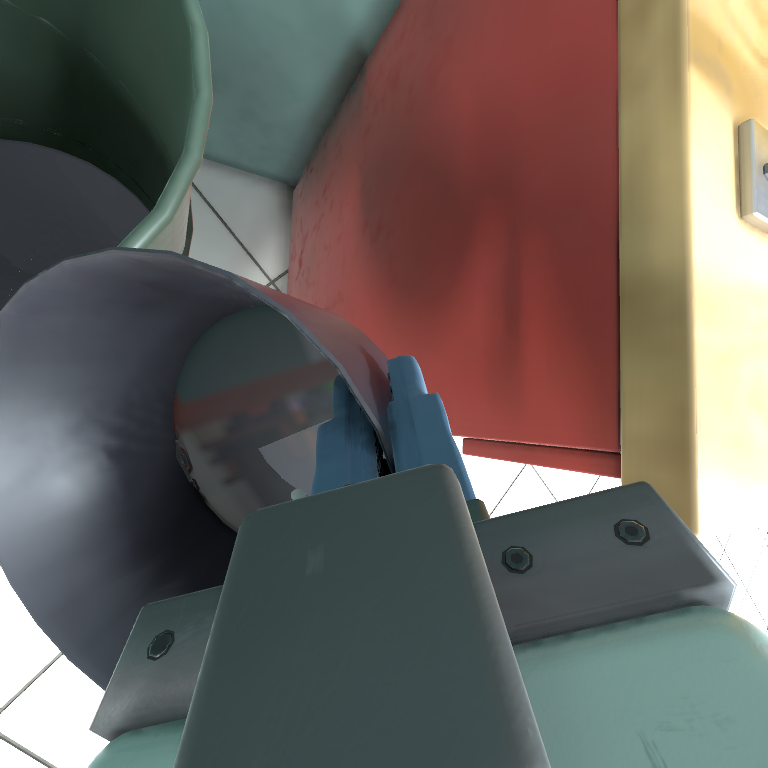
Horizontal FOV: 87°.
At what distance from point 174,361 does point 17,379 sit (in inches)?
2.71

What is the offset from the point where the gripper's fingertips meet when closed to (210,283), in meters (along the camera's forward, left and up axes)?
(0.001, 0.068, 0.043)

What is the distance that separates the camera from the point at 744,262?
0.790ft

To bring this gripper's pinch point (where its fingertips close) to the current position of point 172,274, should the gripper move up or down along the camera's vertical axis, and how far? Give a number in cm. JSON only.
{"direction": "up", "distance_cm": 4.3}

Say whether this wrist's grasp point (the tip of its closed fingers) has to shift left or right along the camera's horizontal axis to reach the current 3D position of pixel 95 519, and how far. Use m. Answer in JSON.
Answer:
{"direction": "left", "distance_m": 0.140}

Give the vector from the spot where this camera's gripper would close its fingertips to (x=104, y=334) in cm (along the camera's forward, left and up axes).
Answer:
(1.7, 12.0, 2.5)

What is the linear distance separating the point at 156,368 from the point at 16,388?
0.194 ft

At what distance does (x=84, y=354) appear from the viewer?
176mm

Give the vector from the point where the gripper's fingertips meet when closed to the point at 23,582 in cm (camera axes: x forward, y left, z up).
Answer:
(1.2, 15.1, -8.0)

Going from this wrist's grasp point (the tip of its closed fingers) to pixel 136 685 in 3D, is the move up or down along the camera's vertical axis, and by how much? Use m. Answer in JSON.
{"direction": "down", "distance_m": 0.044}

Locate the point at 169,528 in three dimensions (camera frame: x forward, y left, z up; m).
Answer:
(0.223, 0.118, -0.079)

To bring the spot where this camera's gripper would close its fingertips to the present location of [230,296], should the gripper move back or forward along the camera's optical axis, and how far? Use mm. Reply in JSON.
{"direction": "forward", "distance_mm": 25}

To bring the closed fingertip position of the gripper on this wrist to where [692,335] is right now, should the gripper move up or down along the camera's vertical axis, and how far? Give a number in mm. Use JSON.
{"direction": "up", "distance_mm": 29}

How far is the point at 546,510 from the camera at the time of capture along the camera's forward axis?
6.9cm

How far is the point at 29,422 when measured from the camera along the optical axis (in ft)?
0.57

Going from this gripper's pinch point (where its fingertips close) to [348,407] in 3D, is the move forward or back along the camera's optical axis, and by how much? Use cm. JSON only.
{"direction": "back", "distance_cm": 2.8}

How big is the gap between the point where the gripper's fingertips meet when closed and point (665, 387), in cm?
16.3

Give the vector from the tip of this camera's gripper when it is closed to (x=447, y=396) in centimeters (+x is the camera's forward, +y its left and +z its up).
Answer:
(23.1, -6.1, -0.8)

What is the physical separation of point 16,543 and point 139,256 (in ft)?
0.47

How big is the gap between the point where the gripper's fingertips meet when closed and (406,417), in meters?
0.04
